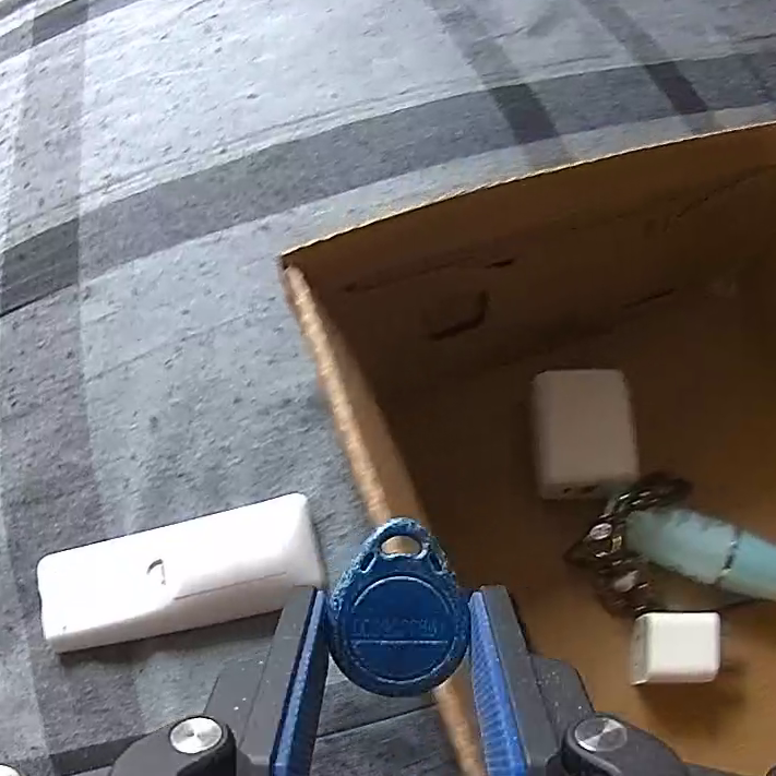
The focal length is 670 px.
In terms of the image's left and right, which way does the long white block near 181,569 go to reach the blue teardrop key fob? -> right
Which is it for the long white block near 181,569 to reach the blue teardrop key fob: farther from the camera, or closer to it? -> closer
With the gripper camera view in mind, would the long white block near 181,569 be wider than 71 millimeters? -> No
